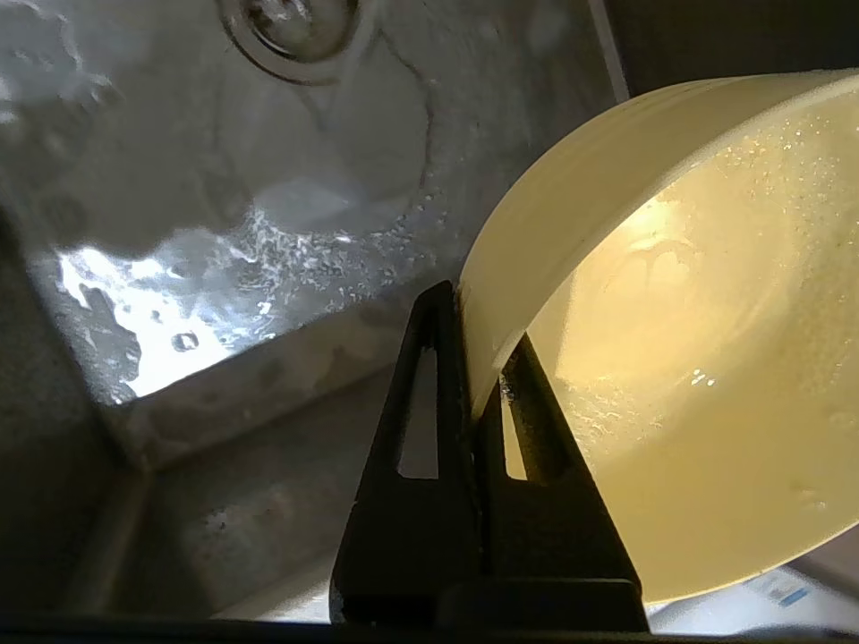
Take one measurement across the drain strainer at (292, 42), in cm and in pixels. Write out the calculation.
Physical span ≈ 8.9 cm
Opposite edges: (234, 42), (349, 42)
Span in pixels = 349 − 234 = 115 px
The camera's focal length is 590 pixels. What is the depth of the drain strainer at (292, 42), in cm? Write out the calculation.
Distance = focal length × physical span / span in pixels = 590 × 8.9 / 115 = 45.7 cm
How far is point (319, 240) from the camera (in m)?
0.47
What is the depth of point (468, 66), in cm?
49.8
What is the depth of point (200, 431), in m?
0.43
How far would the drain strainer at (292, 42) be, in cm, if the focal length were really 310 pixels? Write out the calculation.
Distance = focal length × physical span / span in pixels = 310 × 8.9 / 115 = 24.0 cm
